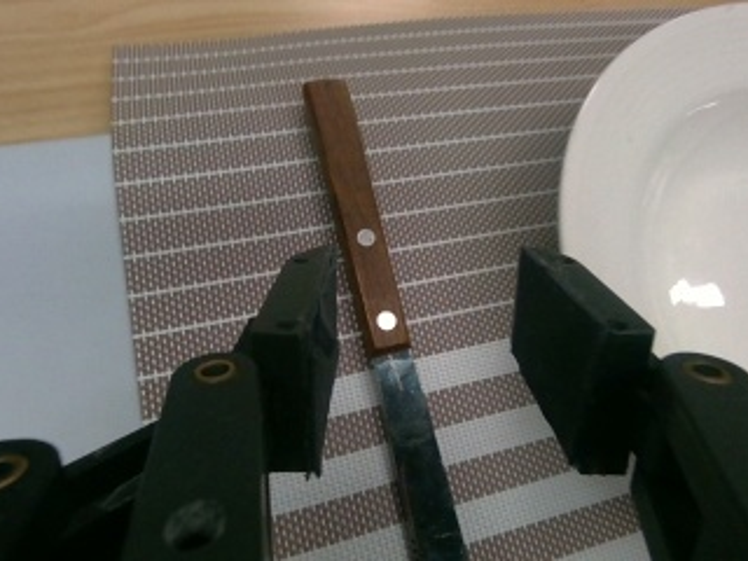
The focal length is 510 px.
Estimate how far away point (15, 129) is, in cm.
18.6
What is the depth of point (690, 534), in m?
0.065
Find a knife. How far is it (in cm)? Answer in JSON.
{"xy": [421, 482], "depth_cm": 15.0}
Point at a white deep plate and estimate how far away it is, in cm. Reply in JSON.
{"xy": [716, 211], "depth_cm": 19.3}
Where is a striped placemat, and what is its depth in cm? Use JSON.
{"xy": [471, 87], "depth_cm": 20.6}
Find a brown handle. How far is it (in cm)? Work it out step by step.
Pixel: (326, 92)
Edge pixels: (336, 221), (377, 211)
Size in pixels = sqrt((377 - 336)^2 + (221 - 211)^2) = 42 px
Real size: about 1.4 cm
Distance from the camera = focal length * real size / size in pixels = 510 * 1.4 / 42 = 17.0 cm
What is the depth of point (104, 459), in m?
0.065
